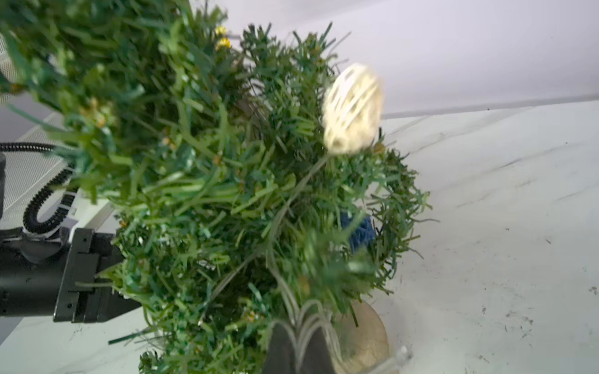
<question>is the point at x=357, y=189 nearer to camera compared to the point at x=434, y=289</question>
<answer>yes</answer>
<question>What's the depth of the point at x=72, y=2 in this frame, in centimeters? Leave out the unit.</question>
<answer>8.0</answer>
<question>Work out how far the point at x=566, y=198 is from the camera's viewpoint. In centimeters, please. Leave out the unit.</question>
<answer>36.0</answer>
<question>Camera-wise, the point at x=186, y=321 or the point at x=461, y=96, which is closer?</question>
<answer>point at x=186, y=321</answer>
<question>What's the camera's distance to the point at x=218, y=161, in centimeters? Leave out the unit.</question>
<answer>10.6</answer>
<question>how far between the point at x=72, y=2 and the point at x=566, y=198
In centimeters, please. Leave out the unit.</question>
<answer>47.0</answer>
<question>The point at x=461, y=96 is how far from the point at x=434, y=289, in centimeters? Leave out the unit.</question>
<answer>33.5</answer>
